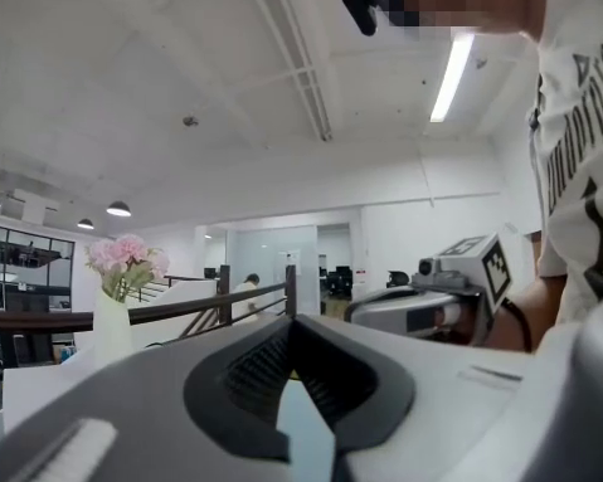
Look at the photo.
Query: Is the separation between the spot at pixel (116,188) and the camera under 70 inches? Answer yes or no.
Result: No
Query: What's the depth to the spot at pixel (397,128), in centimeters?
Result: Roughly 275.4 centimeters
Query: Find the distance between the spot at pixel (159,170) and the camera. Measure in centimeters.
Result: Roughly 361.0 centimeters
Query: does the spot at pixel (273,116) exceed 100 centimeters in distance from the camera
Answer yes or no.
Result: Yes
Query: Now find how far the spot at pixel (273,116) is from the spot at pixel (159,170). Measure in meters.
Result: Roughly 3.119 meters
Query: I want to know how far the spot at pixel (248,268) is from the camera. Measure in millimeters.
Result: Roughly 5371 millimeters
